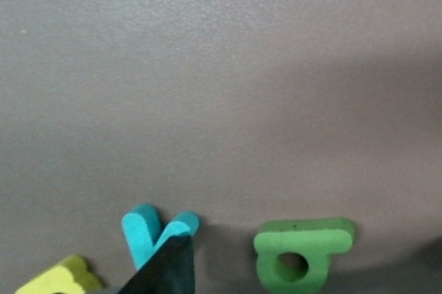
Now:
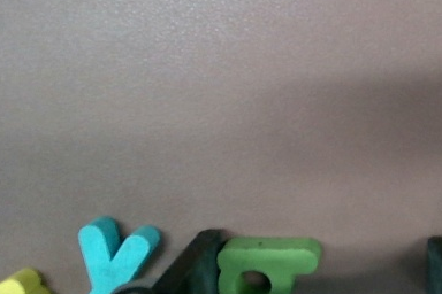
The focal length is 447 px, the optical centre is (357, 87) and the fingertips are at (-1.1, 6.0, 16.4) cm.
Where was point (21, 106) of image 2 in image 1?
[59, 98]
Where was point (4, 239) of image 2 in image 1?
[50, 228]
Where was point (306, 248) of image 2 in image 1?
[341, 228]
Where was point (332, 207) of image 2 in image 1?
[366, 187]
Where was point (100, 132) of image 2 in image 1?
[137, 122]
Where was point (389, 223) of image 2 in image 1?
[424, 202]
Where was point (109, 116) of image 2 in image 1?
[145, 106]
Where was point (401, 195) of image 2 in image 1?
[435, 174]
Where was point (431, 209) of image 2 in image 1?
out of view
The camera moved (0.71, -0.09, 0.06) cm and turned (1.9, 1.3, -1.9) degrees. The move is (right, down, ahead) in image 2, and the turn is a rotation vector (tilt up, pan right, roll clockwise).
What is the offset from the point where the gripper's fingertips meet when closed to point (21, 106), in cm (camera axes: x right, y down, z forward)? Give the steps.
Match in image 1: (59, 98)
Lens distortion: small
Corrected for the turn = (59, 98) rotated by (-1.9, -1.3, 1.9) degrees = (43, 103)
Disparity in x = 43 - 21 = 22 px
Pixels from centre = 43 - 357 = -314 px
Depth = (focal length * move right - pixels from centre * move ahead) / disparity = (447 * 0.71 - (-314) * 0.06) / 22 = (317.37 - (-18.84)) / 22 = 336.21 / 22 = 15.3 cm
Right of the camera: about -11.7 cm
Down from the camera: about 0.6 cm
Offset = (right, down, depth) - fingertips = (-11.7, 0.6, 15.3) - (-1.1, 6.0, 16.4) = (-10.6, -5.4, -1.1) cm
Between the fingers? no
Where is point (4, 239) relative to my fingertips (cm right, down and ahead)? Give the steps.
Match in image 1: (50, 228)
Lens distortion: small
Corrected for the turn = (50, 228) rotated by (-1.9, -1.3, 1.9) degrees = (26, 236)
Disparity in x = 26 - 4 = 22 px
Pixels from centre = 26 - 357 = -331 px
Depth = (focal length * move right - pixels from centre * move ahead) / disparity = (447 * 0.71 - (-331) * 0.06) / 22 = (317.37 - (-19.86)) / 22 = 337.23 / 22 = 15.3 cm
Right of the camera: about -12.2 cm
Down from the camera: about 5.3 cm
Offset = (right, down, depth) - fingertips = (-12.2, 5.3, 15.3) - (-1.1, 6.0, 16.4) = (-11.1, -0.7, -1.1) cm
Between the fingers? no
